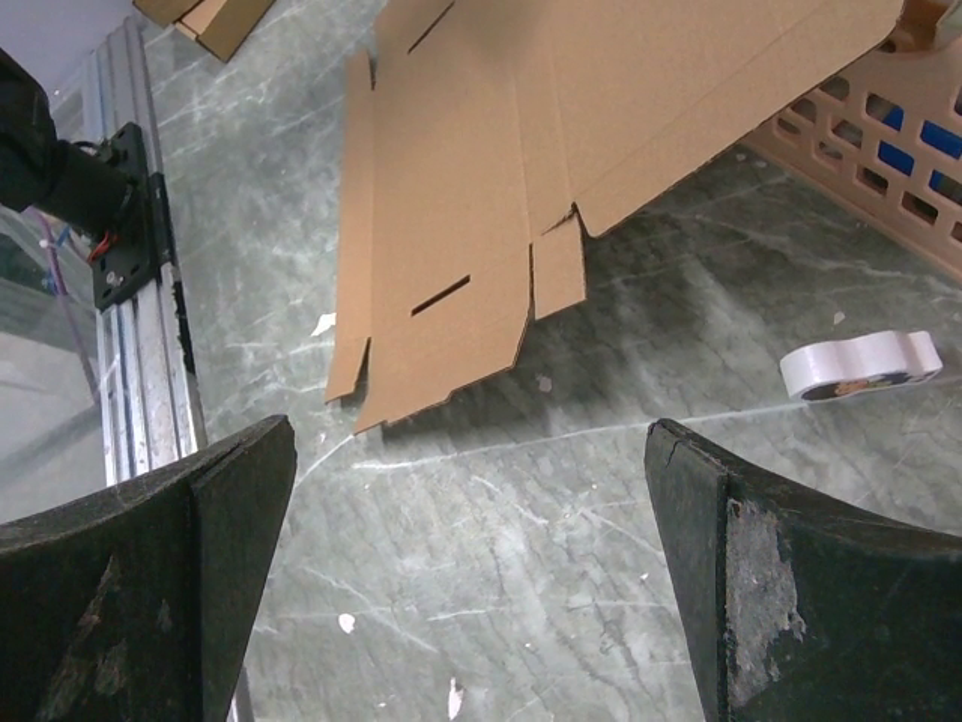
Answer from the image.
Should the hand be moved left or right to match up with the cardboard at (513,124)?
right

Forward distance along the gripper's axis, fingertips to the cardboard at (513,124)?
194 mm

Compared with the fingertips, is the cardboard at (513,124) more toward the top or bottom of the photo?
top

